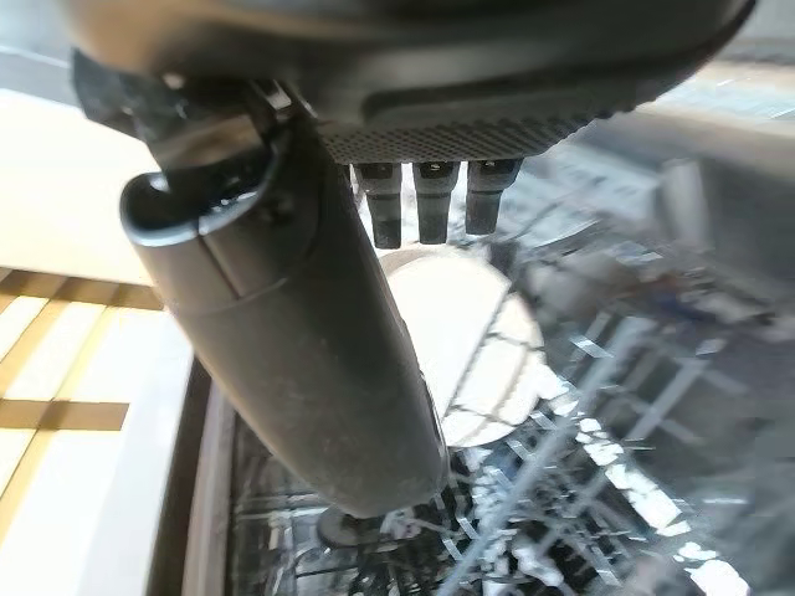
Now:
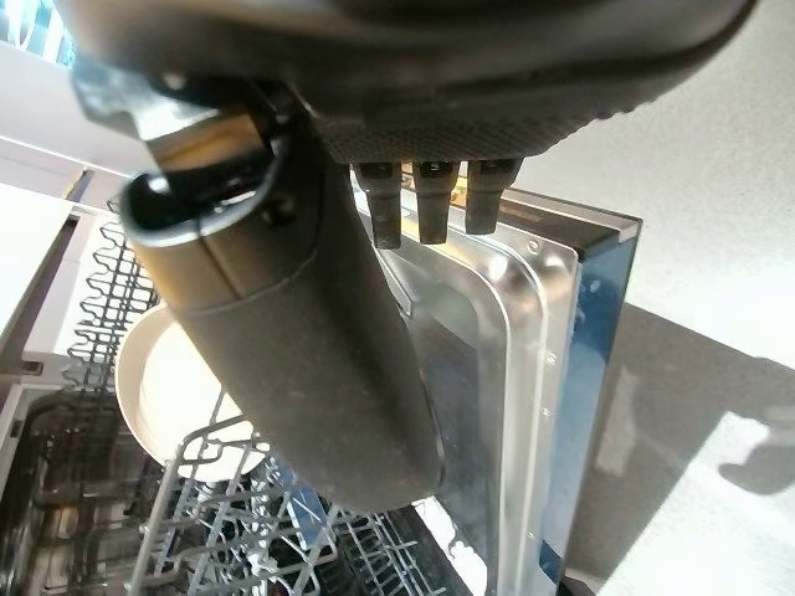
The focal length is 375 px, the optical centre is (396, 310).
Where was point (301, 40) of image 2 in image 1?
on the gripper
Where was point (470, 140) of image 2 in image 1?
on the gripper
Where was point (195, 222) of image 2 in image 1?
on the gripper
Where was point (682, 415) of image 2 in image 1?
out of view
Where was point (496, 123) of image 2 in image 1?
on the gripper
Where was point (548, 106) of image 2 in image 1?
on the gripper
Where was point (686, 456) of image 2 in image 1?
out of view
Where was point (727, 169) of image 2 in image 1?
out of view
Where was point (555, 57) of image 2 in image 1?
on the gripper
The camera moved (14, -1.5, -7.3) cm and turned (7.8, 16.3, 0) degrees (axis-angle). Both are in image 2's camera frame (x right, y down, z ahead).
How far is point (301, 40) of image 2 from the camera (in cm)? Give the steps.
Same point in image 1: it moves with the camera, so can't triangulate
Depth by eye ≈ 4.6 cm
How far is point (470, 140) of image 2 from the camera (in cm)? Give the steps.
Same point in image 1: it moves with the camera, so can't triangulate
Depth by eye ≈ 7.5 cm
